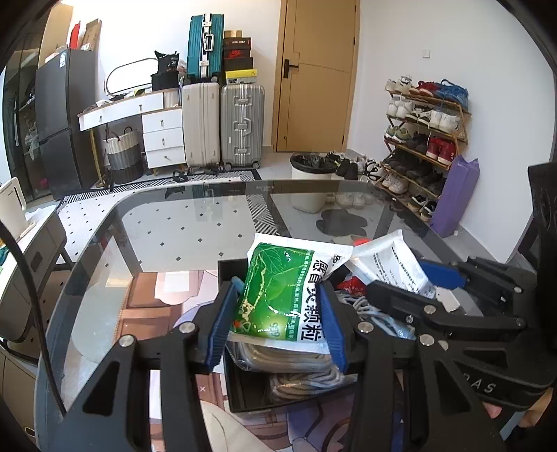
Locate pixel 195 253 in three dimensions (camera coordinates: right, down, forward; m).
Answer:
(-0.116, 0.031, 0.285)

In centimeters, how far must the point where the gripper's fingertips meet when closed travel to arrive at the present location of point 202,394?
12.1

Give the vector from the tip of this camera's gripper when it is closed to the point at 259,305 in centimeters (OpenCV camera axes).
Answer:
(-1.0, 0.6, -1.7)

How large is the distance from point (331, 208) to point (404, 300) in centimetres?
33.8

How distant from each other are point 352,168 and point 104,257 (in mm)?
1832

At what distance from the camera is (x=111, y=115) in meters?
1.135

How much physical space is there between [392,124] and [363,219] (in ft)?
5.149

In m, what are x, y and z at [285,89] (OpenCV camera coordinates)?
(0.079, -1.458, 1.845)

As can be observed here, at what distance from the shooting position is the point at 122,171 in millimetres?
1436

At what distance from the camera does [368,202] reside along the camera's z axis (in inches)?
18.45

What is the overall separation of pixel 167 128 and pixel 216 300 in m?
1.763

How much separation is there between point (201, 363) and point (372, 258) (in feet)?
0.412

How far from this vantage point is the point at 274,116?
78.99 inches

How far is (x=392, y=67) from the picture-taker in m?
1.349

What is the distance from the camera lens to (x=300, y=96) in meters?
1.934

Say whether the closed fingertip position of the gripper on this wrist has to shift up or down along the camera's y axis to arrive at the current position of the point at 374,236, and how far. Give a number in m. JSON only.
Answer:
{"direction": "up", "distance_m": 0.025}

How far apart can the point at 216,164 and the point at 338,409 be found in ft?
5.956

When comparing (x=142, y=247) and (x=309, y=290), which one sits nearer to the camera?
(x=309, y=290)

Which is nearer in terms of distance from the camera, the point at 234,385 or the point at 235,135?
the point at 234,385

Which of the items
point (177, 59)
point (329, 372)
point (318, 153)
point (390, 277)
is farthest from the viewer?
point (318, 153)

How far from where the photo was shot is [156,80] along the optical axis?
115.8 cm

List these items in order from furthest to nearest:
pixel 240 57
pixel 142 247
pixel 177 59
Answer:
pixel 240 57
pixel 177 59
pixel 142 247

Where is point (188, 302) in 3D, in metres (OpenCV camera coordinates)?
(-0.098, 0.079, 0.211)

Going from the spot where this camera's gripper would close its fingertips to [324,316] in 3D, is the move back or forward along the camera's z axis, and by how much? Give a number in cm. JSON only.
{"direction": "back", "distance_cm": 3.2}

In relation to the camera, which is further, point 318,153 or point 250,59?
point 318,153

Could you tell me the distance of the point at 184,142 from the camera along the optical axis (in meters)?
1.497

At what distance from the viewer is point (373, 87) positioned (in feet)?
5.559
